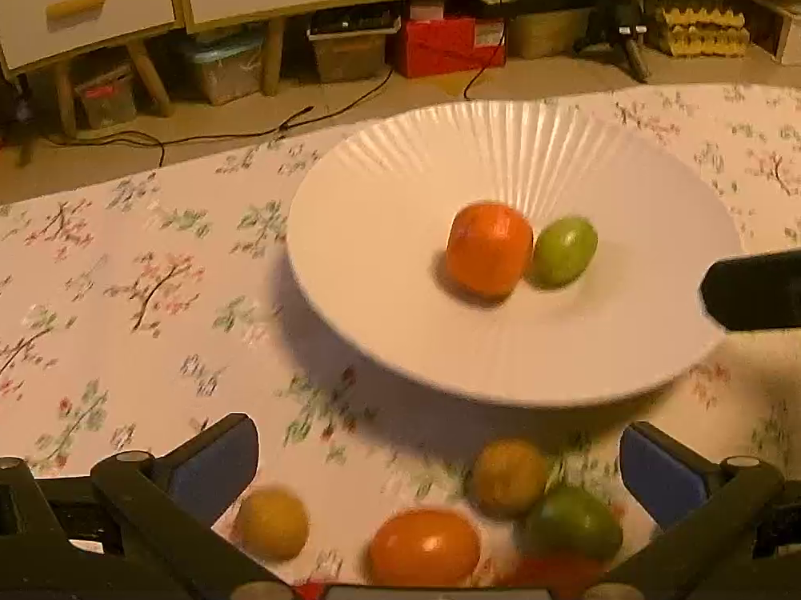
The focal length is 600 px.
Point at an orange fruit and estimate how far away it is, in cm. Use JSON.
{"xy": [490, 240], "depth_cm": 25.5}
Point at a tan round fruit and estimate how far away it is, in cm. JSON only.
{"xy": [507, 478], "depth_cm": 19.8}
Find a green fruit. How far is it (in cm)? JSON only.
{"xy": [570, 522], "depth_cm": 18.3}
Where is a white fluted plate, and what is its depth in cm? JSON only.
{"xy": [374, 211], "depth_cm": 29.2}
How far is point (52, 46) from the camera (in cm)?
88.5
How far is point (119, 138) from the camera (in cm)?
105.2
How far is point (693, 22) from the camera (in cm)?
127.9
